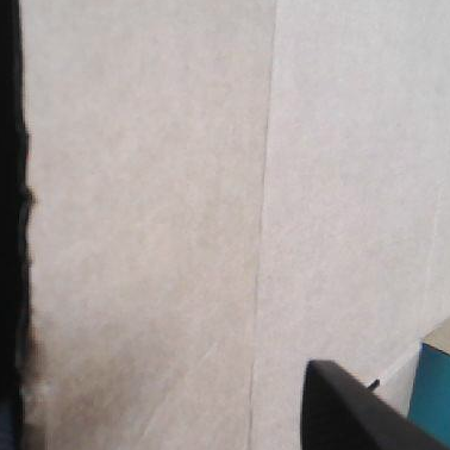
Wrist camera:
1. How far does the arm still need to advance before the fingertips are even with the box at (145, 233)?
17 mm
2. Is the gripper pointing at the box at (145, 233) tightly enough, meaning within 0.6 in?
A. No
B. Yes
A.
